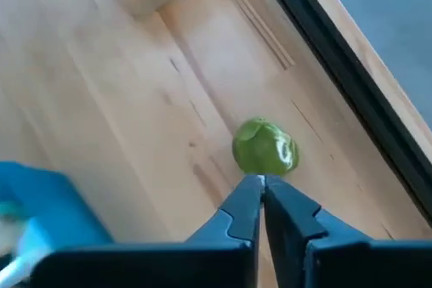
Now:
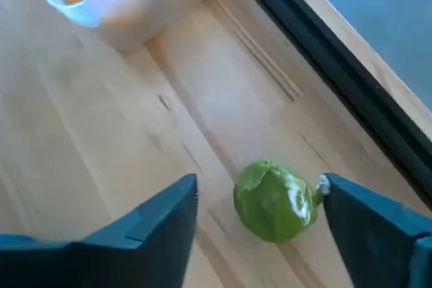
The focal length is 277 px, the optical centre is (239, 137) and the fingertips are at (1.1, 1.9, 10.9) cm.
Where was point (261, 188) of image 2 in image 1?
[254, 139]
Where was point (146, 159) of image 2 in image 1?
[158, 112]
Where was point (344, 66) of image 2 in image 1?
[332, 44]
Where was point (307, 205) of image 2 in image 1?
[290, 154]
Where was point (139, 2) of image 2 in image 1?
out of view
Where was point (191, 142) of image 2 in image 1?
[197, 100]
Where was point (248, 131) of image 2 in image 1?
[246, 93]
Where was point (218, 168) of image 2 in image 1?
[219, 123]
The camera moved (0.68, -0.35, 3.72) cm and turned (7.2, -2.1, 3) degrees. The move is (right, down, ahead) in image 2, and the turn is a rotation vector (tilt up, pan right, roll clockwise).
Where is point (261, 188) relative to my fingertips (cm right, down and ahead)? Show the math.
Same point in image 1: (254, 139)
Lens distortion: small
Corrected for the turn = (254, 139) rotated by (-7.2, 2.1, -3) degrees = (265, 173)
Shift in y = 173 − 188 = -15 px
Pixels from centre = 173 − 137 = 36 px
Depth = (focal length × move down − pixels from centre × move ahead) / shift = (277 × (-0.35) − 36 × 3.72) / (-15) = (-96.95 − 133.92) / (-15) = -230.87 / (-15) = 15.4 cm
Right of the camera = (x − centre x) × depth / focal length = (261 − 239) × 15.4 / 277 = 1.2 cm
Down from the camera = (y − centre y) × depth / focal length = (188 − 137) × 15.4 / 277 = 2.8 cm
Offset = (right, down, depth) − fingertips = (1.2, 2.8, 15.4) − (1.1, 1.9, 10.9) = (0.1, 0.9, 4.5) cm
Between the fingers? no
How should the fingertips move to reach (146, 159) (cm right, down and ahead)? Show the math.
Same point in image 1: (158, 112)
Lens distortion: small
Corrected for the turn = (158, 112) rotated by (-7.2, 2.1, -3) degrees = (169, 151)
Shift in x = 169 − 146 = 23 px
Pixels from centre = 169 − 239 = -70 px
Depth = (focal length × move right − pixels from centre × move ahead) / shift = (277 × 0.68 − (-70) × 3.72) / 23 = (188.36 − (-260.4)) / 23 = 448.76 / 23 = 19.5 cm
Right of the camera = (x − centre x) × depth / focal length = (146 − 239) × 19.5 / 277 = -6.5 cm
Down from the camera = (y − centre y) × depth / focal length = (159 − 137) × 19.5 / 277 = 1.5 cm
Offset = (right, down, depth) − fingertips = (-6.5, 1.5, 19.5) − (1.1, 1.9, 10.9) = (-7.6, -0.4, 8.6) cm
Between the fingers? no
